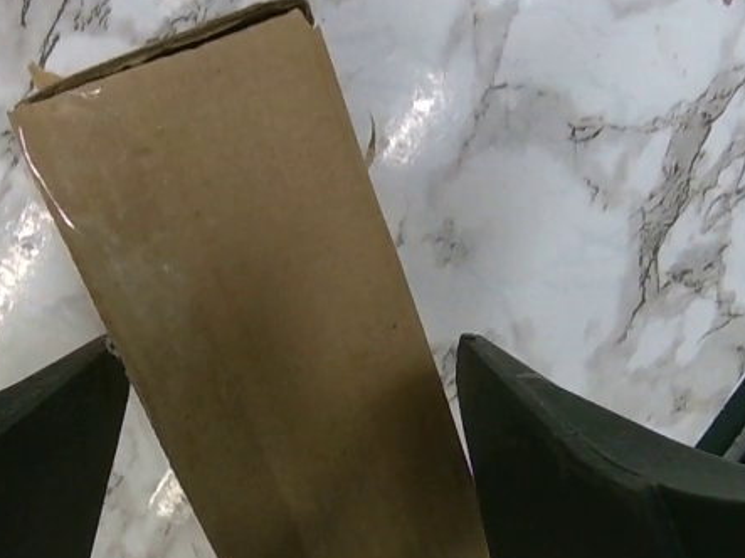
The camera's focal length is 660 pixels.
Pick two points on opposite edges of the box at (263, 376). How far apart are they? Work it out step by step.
Actual size: about 5.2 cm
Edges: (149, 419), (417, 320)
Size in the image = sqrt((417 - 149)^2 + (419 - 320)^2) = 286 px
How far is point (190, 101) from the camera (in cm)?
10.5
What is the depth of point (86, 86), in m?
0.100
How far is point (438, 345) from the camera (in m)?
0.229
